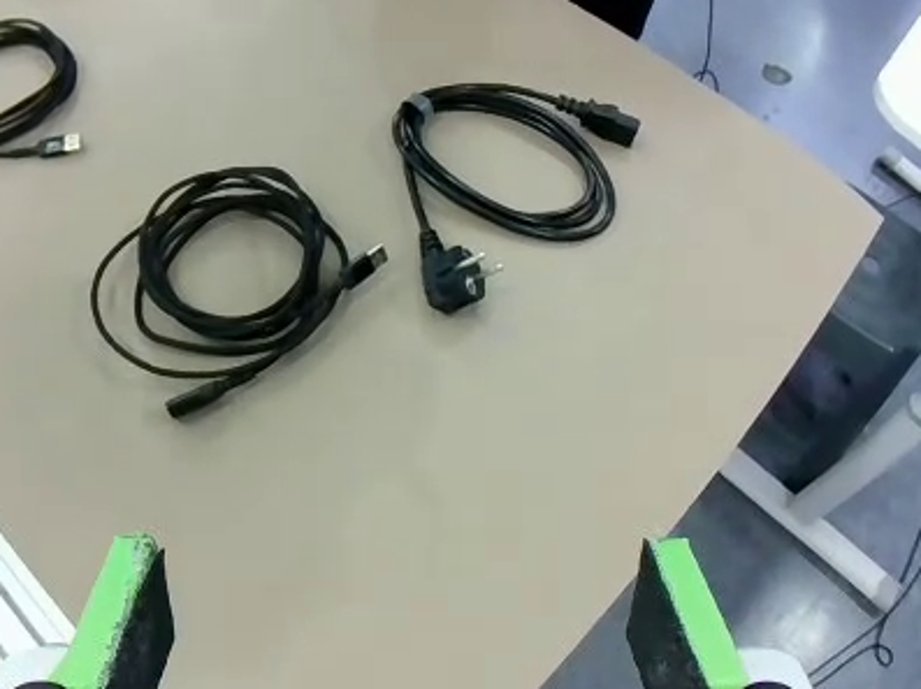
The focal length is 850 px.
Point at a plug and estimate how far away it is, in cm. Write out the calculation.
Position in the image: (453, 274)
Endpoints: (423, 263), (483, 294)
Size in pixels = sqrt((483 - 423)^2 + (294 - 263)^2) = 68 px
True size ≈ 4.2 cm
Distance from the camera = focal length * true size / size in pixels = 850 * 4.2 / 68 = 52.5 cm
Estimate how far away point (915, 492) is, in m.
1.358
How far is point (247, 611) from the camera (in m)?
0.434
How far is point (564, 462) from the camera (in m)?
0.474
